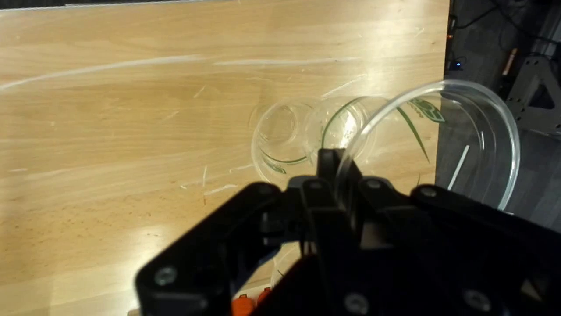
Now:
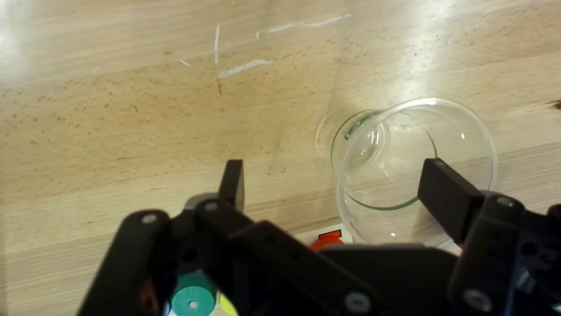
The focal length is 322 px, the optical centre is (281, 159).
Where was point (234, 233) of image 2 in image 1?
on the gripper
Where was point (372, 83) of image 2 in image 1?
hidden
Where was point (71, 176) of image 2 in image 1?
[103, 255]
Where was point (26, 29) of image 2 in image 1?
[82, 169]
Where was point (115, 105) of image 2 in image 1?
[136, 212]
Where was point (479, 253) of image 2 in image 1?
on the gripper
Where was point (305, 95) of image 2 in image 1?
hidden
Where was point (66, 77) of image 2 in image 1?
[106, 196]
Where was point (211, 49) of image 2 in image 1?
[201, 179]
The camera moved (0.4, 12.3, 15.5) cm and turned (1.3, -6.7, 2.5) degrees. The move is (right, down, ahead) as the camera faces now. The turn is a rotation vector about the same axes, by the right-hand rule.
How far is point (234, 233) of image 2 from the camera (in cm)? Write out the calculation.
In image 1: it moves with the camera, so can't triangulate
Estimated depth ≈ 9.4 cm
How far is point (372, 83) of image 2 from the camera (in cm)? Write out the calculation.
In image 1: hidden, so can't triangulate
Estimated depth ≈ 28.0 cm
